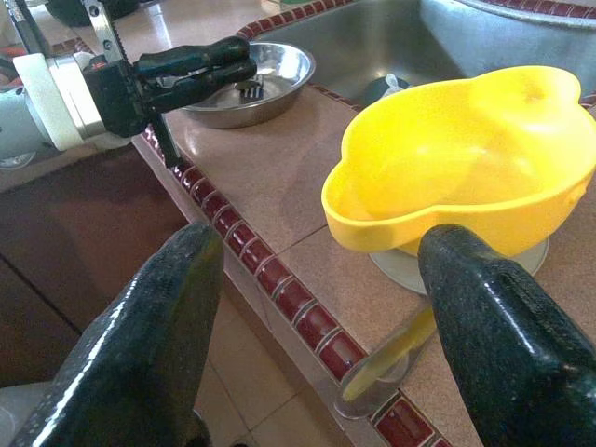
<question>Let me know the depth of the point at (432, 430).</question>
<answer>14.8cm</answer>
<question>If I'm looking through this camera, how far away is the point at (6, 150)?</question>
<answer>23.3cm</answer>
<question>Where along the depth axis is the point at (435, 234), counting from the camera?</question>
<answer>9.4cm</answer>
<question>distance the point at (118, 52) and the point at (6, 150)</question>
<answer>9.4cm</answer>
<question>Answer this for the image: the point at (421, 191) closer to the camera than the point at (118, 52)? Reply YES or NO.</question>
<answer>YES</answer>
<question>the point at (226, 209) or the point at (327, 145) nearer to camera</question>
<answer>the point at (226, 209)</answer>
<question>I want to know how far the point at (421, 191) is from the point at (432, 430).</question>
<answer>11.8cm</answer>
